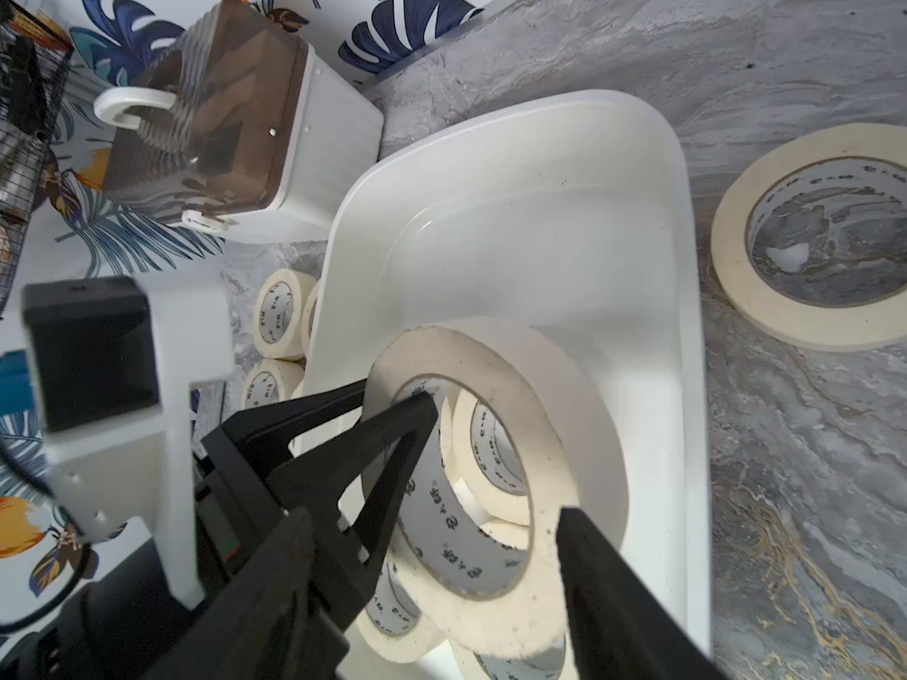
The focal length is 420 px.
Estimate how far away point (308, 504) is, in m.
0.15
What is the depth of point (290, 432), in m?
0.19
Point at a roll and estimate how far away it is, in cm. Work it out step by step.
Position in the image: (867, 158)
Edge pixels: (830, 128), (887, 343)
Size in the image = sqrt((887 - 830)^2 + (343 - 128)^2) = 222 px
Real size: about 11.8 cm
Depth = focal length * real size / size in the image = 420 * 11.8 / 222 = 22.3 cm
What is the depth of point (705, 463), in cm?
20.4
